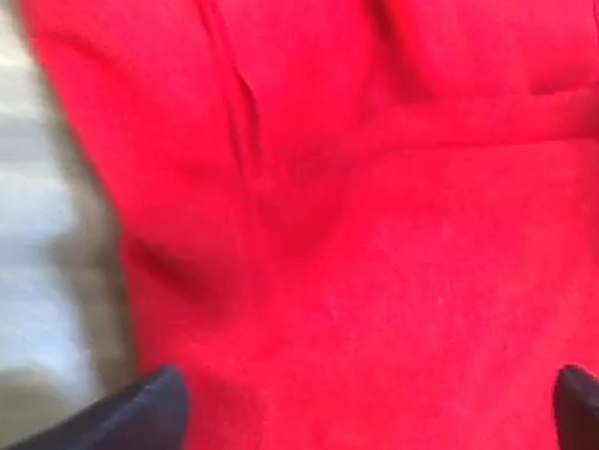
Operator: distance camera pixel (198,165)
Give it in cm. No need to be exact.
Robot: 20 cm
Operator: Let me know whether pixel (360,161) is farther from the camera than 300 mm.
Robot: No
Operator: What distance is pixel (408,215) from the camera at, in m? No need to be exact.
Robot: 0.23 m
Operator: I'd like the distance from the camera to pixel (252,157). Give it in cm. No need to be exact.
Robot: 20 cm
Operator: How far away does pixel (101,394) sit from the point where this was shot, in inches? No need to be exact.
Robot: 7 in
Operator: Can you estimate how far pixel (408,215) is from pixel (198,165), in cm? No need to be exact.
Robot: 7 cm
